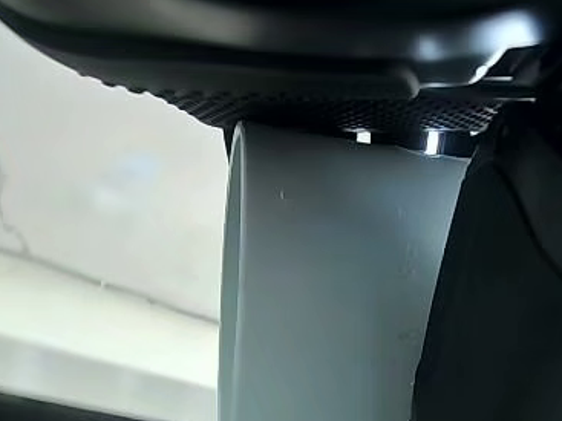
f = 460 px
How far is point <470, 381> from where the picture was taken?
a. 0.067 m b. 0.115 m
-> a
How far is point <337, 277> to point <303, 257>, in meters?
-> 0.008 m
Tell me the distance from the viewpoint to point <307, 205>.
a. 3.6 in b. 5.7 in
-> a
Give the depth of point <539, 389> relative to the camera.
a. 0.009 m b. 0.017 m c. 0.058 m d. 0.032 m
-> c
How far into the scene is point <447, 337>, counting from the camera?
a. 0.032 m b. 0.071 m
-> b
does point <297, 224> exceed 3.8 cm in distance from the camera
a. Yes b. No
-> a
